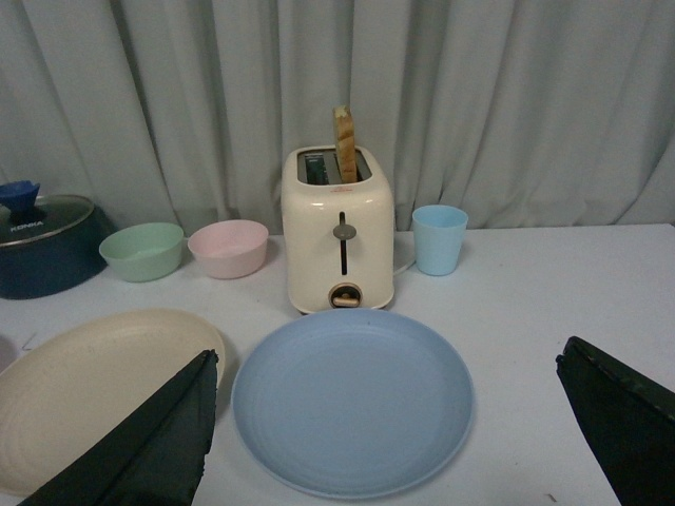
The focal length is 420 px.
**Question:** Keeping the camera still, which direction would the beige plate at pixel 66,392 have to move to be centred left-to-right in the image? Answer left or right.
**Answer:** right

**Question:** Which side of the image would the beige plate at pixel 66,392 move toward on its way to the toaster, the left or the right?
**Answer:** right

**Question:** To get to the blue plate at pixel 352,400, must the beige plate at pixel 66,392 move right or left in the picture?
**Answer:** right

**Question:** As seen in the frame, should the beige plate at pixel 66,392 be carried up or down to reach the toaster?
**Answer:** up

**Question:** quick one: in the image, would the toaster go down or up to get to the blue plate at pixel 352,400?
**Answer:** down

